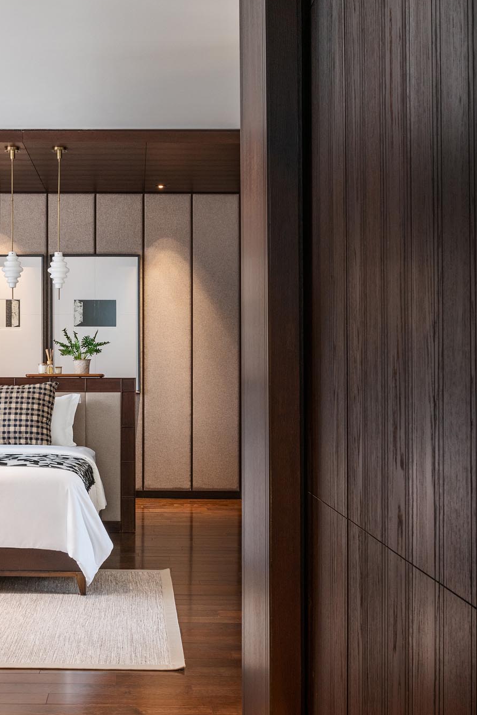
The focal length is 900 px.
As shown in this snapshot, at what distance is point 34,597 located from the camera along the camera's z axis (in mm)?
4451

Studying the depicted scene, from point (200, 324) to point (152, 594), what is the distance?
145 inches

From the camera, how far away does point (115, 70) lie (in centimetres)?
528

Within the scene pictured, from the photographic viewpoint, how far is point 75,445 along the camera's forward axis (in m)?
6.11

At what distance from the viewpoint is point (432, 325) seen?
4.43 ft

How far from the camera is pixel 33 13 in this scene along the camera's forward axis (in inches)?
176

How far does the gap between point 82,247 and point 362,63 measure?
6238 mm

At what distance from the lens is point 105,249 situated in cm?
782

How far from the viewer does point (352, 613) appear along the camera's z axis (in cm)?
187

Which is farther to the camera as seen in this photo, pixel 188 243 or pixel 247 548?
pixel 188 243

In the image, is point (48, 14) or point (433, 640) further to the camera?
point (48, 14)

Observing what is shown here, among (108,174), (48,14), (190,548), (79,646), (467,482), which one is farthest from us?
(108,174)

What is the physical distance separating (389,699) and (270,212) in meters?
1.22

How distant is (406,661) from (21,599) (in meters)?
3.30

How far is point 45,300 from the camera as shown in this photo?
25.6 ft

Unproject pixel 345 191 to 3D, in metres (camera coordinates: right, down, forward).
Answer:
(0.22, -0.35, 1.94)

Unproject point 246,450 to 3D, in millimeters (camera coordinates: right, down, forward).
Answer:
(21, 283, 2770)

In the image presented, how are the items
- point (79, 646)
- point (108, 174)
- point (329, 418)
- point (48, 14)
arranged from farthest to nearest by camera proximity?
point (108, 174)
point (48, 14)
point (79, 646)
point (329, 418)

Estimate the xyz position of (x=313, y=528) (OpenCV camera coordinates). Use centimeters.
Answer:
(19, 43, 228)

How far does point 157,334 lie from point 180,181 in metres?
1.34

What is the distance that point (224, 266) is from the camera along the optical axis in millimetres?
7918

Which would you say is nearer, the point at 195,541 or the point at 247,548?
the point at 247,548

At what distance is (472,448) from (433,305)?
9.8 inches
